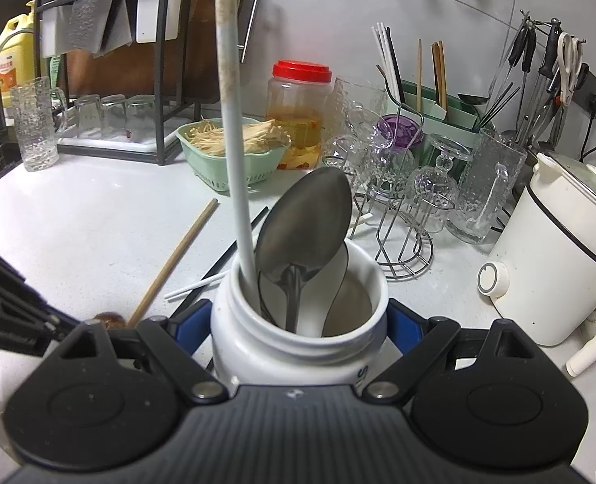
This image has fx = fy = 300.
(1) Guess how far the point at 122,124 is from the lens.
Options: 23.9 centimeters | 42.9 centimeters
Solution: 42.9 centimeters
(2) Depth estimate for the point at 485,374, please.
Options: 5.4 centimeters | 11.5 centimeters
Solution: 5.4 centimeters
(3) How far away does the point at 498,162 sit from the point where this was shot?
Options: 30.8 centimeters | 254.2 centimeters | 125.8 centimeters | 62.2 centimeters
Solution: 30.8 centimeters
(4) Find the distance between the point at 521,75 and the camera.
Options: 34.5 centimeters | 230.3 centimeters | 122.3 centimeters | 64.9 centimeters
Solution: 34.5 centimeters
(5) Please report the distance between the lens and the point at 85,246.
Options: 14.6 centimeters | 26.7 centimeters | 8.0 centimeters
Solution: 26.7 centimeters
(6) Guess how far the point at 396,143 is from the lens.
Options: 14.2 centimeters | 30.9 centimeters | 6.5 centimeters | 3.0 centimeters
Solution: 30.9 centimeters
